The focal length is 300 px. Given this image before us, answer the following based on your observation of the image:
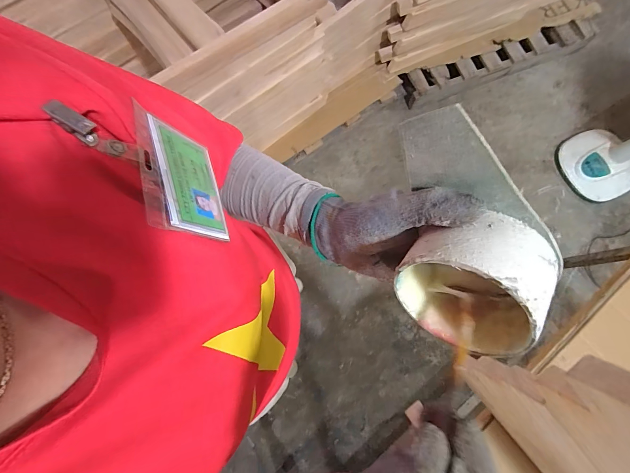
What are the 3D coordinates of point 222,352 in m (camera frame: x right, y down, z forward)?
(-0.075, 0.094, 0.243)

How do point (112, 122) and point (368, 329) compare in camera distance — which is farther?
point (368, 329)

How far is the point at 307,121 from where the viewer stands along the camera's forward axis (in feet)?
4.64

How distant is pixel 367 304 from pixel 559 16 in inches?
72.39

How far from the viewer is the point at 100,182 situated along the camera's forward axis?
179 millimetres

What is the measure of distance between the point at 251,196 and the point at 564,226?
5.579 ft

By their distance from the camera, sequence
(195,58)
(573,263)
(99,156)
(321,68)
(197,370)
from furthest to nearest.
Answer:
(321,68), (573,263), (195,58), (197,370), (99,156)

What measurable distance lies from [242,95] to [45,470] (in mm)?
961

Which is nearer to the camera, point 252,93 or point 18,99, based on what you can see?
point 18,99

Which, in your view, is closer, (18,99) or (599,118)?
(18,99)

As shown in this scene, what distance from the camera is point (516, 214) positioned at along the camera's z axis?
16.8cm

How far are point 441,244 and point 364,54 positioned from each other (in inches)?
56.85

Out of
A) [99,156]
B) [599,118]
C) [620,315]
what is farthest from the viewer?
[599,118]

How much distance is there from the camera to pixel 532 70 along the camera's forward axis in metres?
1.65

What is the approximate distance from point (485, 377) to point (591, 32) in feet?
7.02

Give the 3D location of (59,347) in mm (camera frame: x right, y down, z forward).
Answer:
(-145, 63, 171)

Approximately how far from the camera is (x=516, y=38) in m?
1.55

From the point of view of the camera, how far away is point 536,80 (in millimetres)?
1650

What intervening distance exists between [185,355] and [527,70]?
2.15m

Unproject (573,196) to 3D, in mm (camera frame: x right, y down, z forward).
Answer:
(1252, -192, 1455)

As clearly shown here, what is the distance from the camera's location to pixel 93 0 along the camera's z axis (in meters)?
0.89

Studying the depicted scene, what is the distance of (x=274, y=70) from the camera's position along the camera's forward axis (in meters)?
0.94

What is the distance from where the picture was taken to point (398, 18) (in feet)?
3.97
